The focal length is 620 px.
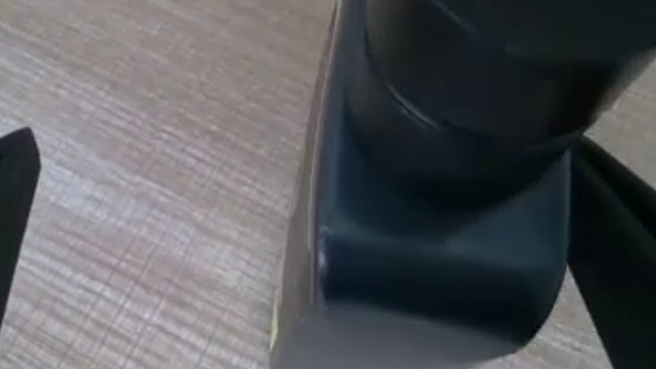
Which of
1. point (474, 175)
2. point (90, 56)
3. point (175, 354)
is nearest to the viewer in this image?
point (474, 175)

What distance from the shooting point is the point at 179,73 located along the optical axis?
0.212 meters

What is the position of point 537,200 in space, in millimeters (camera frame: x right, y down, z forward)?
(28, 2, 90)

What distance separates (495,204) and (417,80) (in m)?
0.029

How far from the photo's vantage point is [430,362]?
4.40 inches

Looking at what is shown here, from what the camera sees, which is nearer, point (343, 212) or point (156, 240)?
point (343, 212)

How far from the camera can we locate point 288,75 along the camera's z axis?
0.219 meters

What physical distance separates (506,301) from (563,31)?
0.041m

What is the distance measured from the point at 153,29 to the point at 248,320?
11.0 centimetres

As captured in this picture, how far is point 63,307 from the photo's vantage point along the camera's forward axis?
17.4 centimetres

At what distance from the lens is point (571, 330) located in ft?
0.647

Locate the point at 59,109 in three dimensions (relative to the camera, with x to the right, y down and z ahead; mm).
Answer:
(-91, -26, 200)

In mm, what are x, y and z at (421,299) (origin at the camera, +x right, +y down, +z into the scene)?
(12, 16, 88)

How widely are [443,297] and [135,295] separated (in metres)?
0.118

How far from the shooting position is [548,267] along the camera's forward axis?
88 mm

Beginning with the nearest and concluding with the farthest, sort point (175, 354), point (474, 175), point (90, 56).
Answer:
point (474, 175) → point (175, 354) → point (90, 56)

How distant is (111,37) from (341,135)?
0.155 meters

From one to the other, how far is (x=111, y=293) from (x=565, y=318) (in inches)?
5.32

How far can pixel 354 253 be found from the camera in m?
0.086

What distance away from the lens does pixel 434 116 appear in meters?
0.070

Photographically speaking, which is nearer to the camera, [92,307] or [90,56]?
[92,307]

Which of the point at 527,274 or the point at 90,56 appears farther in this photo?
the point at 90,56

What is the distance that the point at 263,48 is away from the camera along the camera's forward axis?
22.2cm
